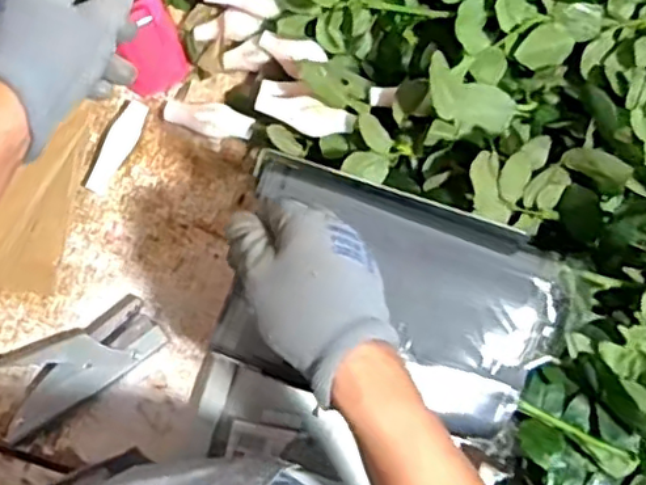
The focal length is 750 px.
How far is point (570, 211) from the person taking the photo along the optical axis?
2.075 feet

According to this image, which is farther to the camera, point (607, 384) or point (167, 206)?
point (167, 206)

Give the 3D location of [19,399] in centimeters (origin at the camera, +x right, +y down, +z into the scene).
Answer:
(-26.4, 13.4, 64.8)

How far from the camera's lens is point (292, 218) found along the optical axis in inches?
17.76

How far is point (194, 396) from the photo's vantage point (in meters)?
0.66

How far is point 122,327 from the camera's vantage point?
0.66 meters

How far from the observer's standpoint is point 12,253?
0.59 meters

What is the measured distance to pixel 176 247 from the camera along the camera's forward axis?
676mm

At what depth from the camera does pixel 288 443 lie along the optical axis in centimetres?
64.2

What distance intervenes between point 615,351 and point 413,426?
0.22m

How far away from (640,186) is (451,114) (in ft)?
0.60

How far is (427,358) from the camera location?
0.54 meters

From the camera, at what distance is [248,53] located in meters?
0.68

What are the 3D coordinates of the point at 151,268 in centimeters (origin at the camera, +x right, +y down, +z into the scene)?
(-15.6, 2.2, 67.2)

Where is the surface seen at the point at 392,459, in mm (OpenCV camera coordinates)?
(35, 110, 397)

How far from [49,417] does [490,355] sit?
1.225 feet

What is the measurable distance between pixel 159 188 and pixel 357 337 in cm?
33.5

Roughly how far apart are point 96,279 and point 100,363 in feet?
0.25

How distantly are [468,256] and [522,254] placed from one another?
0.04 meters
